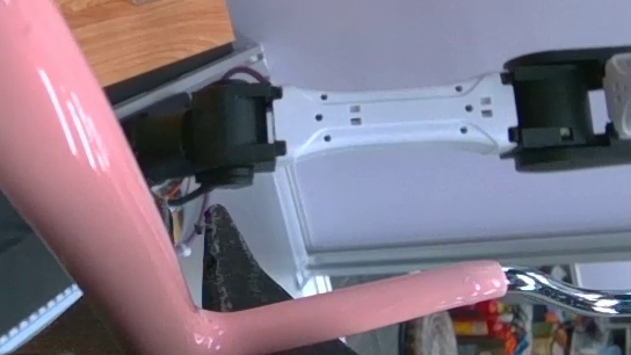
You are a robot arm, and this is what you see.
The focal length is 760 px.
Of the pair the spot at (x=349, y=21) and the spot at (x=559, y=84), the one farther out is the spot at (x=349, y=21).
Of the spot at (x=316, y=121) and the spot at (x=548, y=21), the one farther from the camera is the spot at (x=548, y=21).
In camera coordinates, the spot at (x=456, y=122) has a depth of 24 in.
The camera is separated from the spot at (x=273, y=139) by 24 in.
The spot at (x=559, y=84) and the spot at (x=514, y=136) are 2 in apart.
